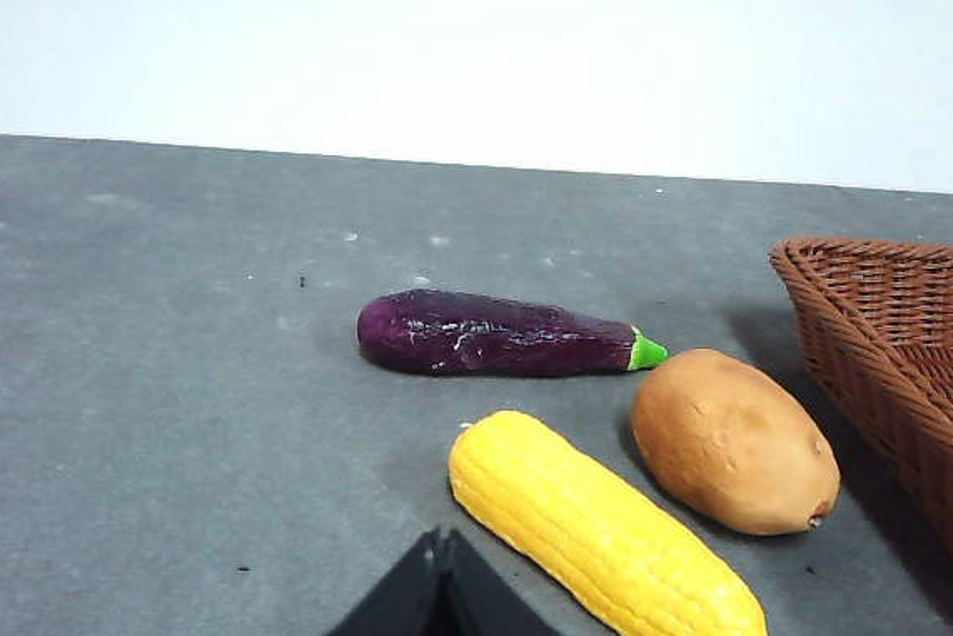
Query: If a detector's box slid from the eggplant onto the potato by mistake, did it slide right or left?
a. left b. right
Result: b
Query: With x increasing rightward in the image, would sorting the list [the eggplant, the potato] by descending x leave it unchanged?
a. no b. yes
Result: a
